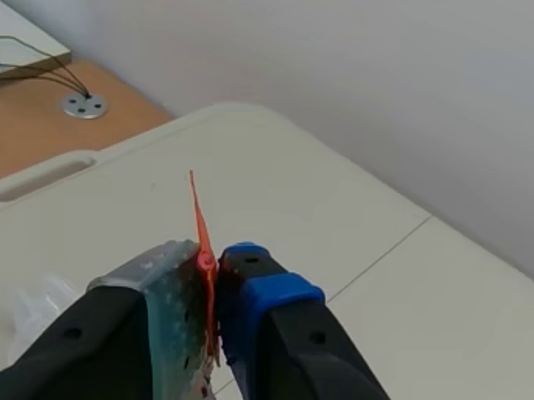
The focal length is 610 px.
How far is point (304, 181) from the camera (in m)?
0.621
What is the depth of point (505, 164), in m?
0.683
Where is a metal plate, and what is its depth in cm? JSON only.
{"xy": [78, 106], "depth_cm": 101.1}
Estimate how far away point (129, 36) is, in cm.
101.4
